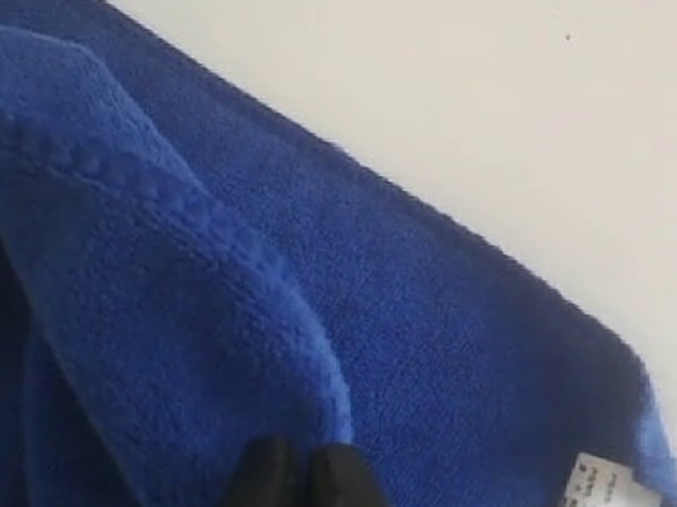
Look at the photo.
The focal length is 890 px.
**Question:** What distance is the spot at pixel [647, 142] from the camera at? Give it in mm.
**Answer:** 238 millimetres

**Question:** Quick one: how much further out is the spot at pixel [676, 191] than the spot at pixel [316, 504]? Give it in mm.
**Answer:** 137 millimetres

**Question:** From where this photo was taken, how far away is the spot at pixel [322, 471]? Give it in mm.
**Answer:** 104 millimetres

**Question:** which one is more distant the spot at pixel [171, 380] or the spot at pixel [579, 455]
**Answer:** the spot at pixel [579, 455]

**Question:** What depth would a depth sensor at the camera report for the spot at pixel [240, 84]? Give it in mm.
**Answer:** 239 millimetres

